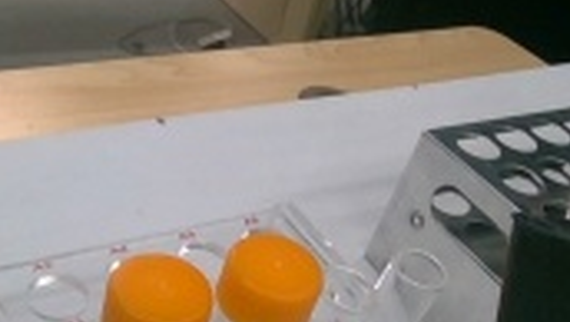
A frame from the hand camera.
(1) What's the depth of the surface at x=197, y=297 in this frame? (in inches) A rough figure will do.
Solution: 5 in.
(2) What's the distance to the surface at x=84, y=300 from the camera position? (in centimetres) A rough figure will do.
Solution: 19 cm.
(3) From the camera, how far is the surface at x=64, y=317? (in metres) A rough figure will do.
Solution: 0.19 m.
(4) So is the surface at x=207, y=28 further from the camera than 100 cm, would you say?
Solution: Yep.
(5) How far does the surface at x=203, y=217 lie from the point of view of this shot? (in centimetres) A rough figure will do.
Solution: 35 cm.
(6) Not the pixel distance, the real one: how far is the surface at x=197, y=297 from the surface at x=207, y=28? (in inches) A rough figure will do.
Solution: 83 in.
